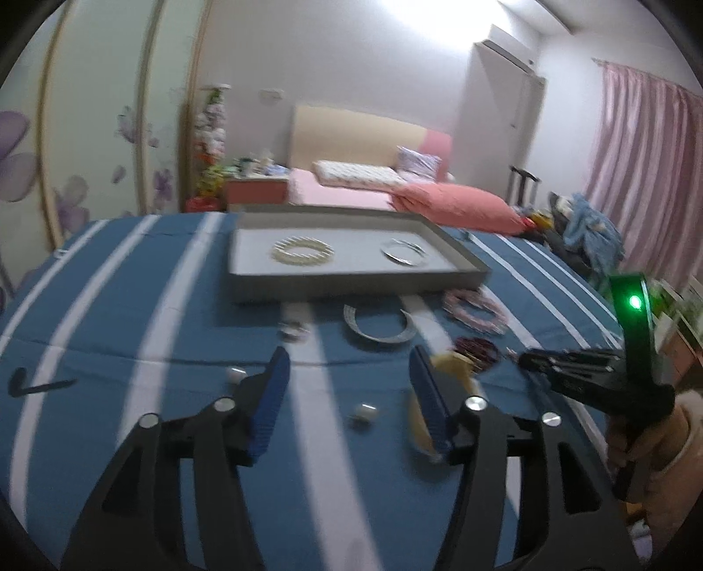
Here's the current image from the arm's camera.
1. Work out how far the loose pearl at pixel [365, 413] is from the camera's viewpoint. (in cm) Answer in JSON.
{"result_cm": 17.0}
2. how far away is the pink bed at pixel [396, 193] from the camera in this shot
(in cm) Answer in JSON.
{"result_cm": 160.7}
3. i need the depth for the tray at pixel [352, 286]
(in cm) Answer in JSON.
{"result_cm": 27.7}
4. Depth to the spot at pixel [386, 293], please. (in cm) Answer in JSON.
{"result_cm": 30.0}
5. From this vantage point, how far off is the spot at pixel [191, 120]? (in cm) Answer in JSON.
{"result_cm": 153.7}
